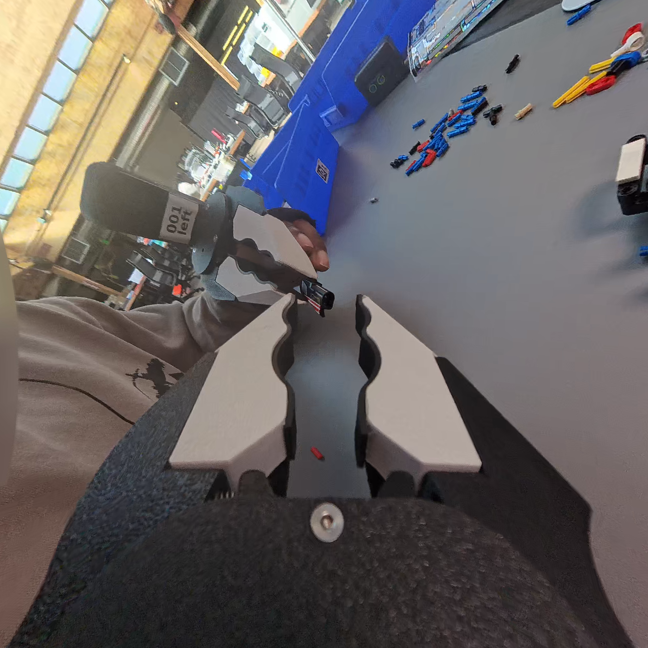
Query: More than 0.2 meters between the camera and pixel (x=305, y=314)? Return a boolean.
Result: true
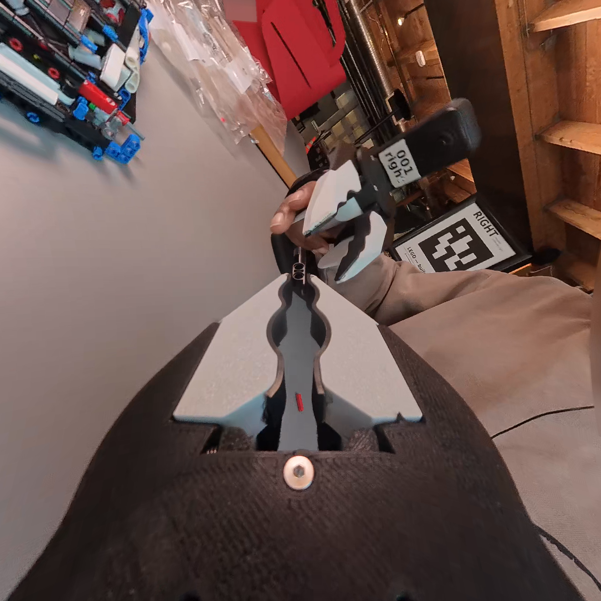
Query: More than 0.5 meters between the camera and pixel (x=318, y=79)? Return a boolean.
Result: true
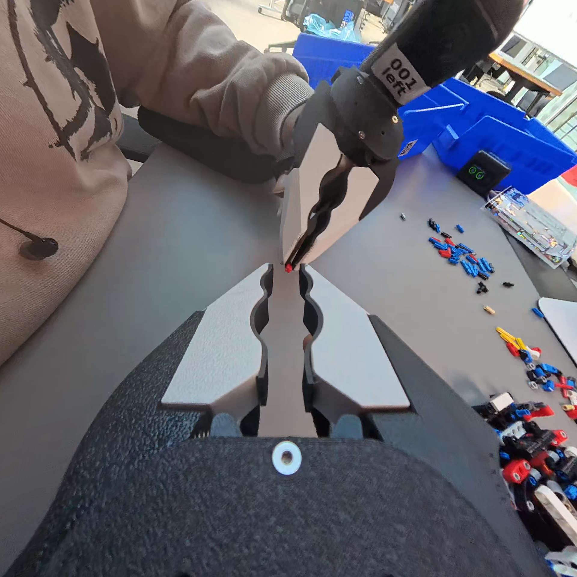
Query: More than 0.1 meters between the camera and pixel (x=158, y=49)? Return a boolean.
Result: true
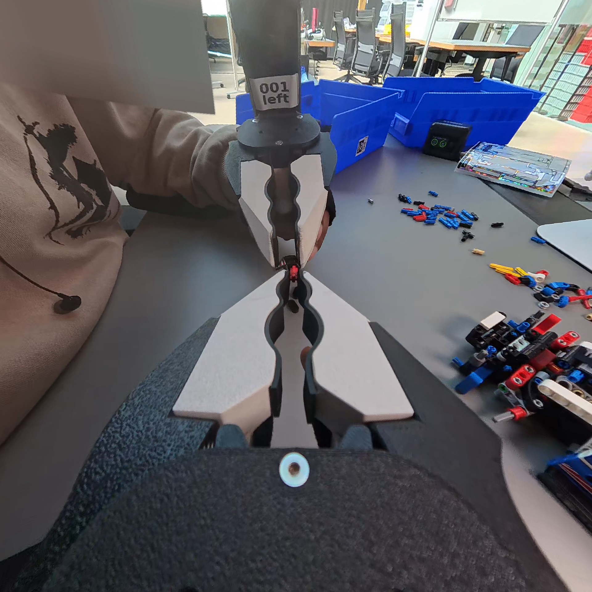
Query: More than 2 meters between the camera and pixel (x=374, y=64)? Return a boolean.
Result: true
